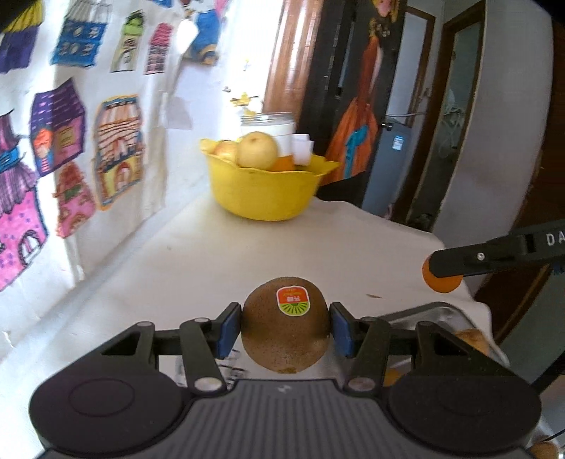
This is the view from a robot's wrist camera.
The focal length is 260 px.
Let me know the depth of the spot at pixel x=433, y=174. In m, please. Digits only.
1.983
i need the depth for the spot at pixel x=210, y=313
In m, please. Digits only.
0.237
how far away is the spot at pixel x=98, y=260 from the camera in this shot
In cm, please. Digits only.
20.7
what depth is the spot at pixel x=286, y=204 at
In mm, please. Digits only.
375
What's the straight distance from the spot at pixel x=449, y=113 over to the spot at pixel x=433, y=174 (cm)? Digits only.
59.4
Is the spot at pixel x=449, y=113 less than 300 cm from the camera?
Yes
